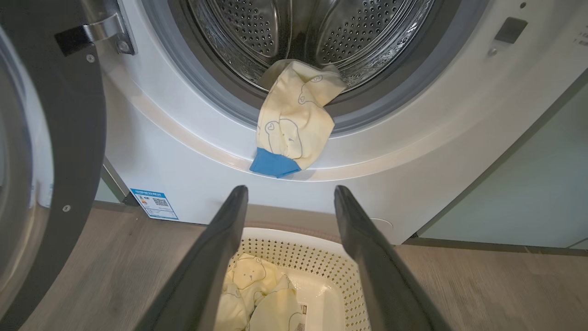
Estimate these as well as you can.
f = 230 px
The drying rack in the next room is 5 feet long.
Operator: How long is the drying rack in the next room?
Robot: The drying rack is 5 feet long.
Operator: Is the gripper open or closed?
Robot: The gripper is open.
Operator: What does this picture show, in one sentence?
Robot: It shows a gripper in front of an open washing machine, with a pale yellow garment hanging from the drum and a laundry basket below.
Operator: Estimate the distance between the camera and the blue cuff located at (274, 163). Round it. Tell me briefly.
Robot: Roughly 33 cm from the viewpoint.
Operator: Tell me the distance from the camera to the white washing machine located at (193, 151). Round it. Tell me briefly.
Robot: 33 cm.
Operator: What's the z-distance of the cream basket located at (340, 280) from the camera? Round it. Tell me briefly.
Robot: 46 cm, roughly.
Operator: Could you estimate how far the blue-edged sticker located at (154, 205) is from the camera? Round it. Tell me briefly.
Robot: Roughly 47 cm from the viewpoint.
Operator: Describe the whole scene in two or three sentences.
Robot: A front-loading white washing machine stands with its door open, and a pale yellow piece of clothing with a blue edge hangs out of the drum. Below it, a cream basket with small holes holds more pale yellow clothing on a wood-look floor. Two dark gripper fingers reach in from the bottom of the view.
